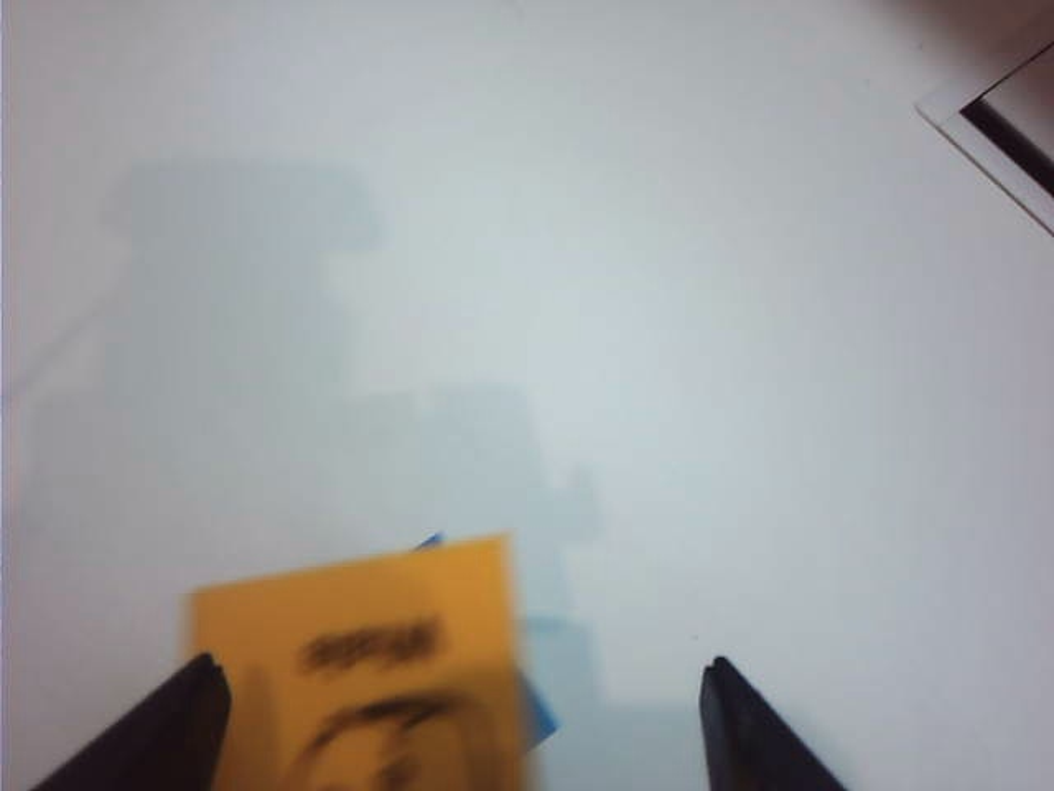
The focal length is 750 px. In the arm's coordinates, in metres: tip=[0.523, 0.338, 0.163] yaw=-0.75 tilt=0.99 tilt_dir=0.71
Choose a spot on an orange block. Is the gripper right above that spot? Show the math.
Orange block: at (371, 668)
Where the gripper would land: (456, 692)
Offset right in the image ≈ -0.013 m
Offset up in the image ≈ 0.003 m
Image right, in the arm's axes = (cos(yaw), sin(yaw)) = (cos(-0.75), sin(-0.75)) = (0.732, -0.682)
Image up, in the arm's axes = (-sin(yaw), cos(yaw)) = (0.682, 0.732)
Move = offset right × image right + offset up × image up = -0.013 × (0.732, -0.682) + 0.003 × (0.682, 0.732) = (-0.007, 0.011) m
New position = tip + move = (0.523, 0.338) + (-0.007, 0.011) = (0.516, 0.349) m
Length of the move = √((-0.007)² + 0.011²) = 0.013 m
Lined up (within 0.02 m)? 0.013 < 0.02, so yes
